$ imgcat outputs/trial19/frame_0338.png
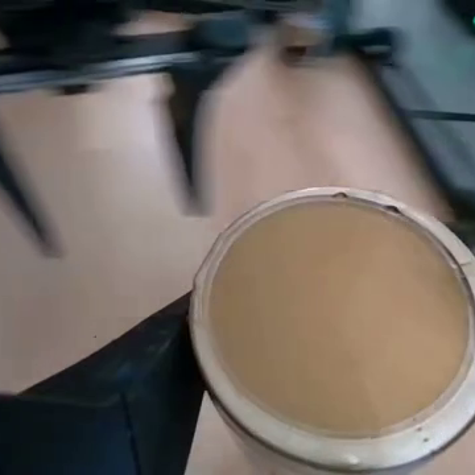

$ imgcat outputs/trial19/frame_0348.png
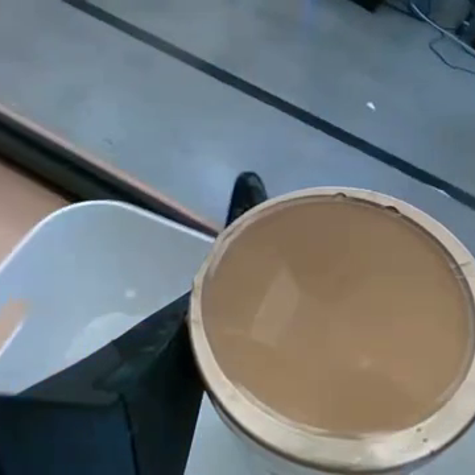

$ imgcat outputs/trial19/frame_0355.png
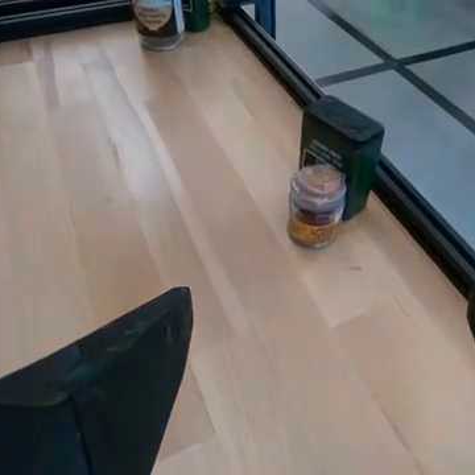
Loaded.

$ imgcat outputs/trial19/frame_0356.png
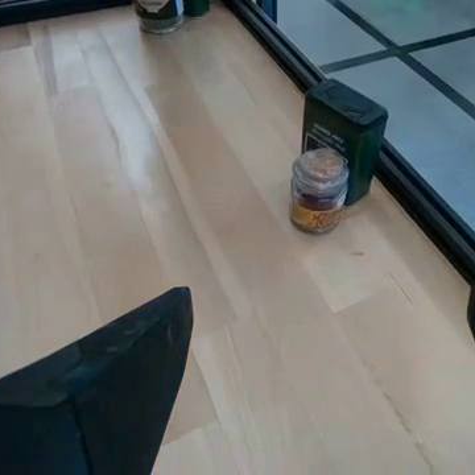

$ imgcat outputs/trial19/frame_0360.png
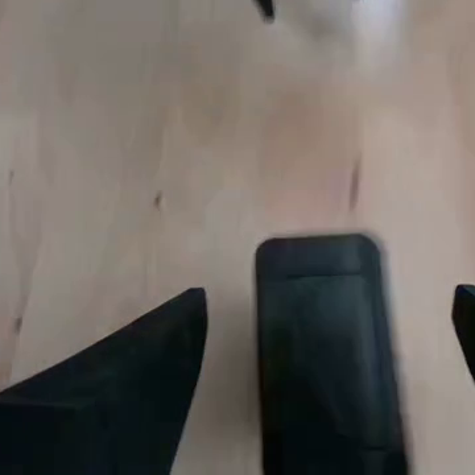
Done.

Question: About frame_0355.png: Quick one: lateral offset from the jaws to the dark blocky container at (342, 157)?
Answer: Should be 3.1 centimeters right.

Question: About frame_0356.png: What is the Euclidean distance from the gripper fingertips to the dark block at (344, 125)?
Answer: 21.7 centimeters.

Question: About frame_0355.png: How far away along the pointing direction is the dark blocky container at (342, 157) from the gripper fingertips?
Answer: About 21.7 centimeters, forward only.

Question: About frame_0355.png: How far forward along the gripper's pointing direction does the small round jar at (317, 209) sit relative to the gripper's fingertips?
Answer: 19.6 centimeters along the approach axis.

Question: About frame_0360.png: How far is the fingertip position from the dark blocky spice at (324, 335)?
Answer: Looks like 2.0 centimeters.

